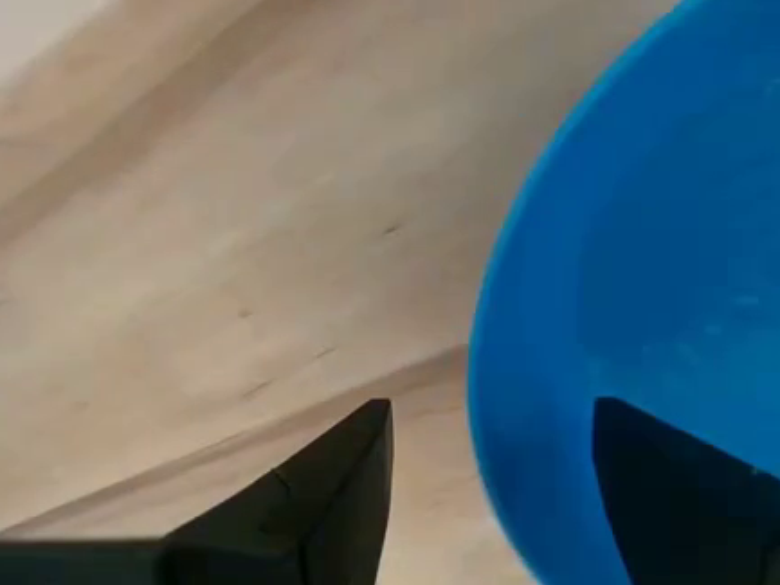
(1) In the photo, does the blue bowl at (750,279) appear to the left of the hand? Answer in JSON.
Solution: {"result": false}
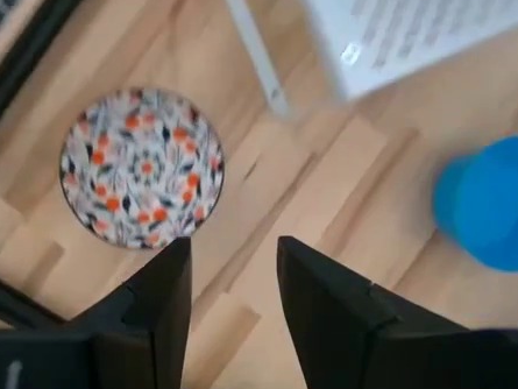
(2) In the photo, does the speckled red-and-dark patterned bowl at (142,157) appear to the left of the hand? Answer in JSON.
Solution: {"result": true}
